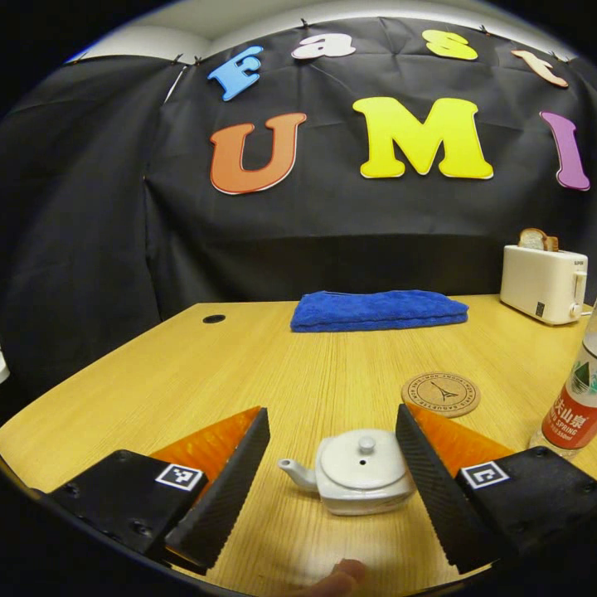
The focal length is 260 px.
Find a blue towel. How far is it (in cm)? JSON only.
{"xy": [328, 312], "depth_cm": 48.0}
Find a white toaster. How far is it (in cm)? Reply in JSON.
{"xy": [542, 279], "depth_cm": 40.4}
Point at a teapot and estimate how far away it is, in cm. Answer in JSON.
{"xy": [358, 479], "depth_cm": 10.6}
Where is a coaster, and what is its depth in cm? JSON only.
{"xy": [443, 392], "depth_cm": 26.1}
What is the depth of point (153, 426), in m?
0.201
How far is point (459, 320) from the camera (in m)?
0.461
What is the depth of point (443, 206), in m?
0.559
